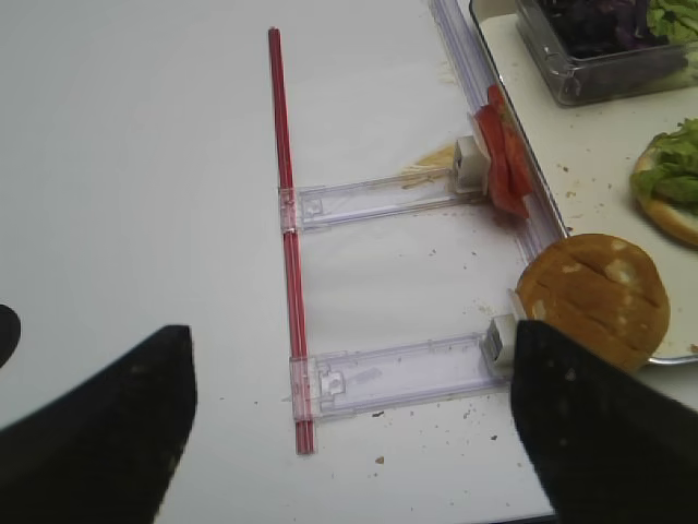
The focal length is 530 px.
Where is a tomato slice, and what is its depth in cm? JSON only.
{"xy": [505, 201], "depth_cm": 36.0}
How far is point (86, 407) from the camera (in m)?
0.082
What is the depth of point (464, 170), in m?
0.379
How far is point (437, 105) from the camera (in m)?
0.456
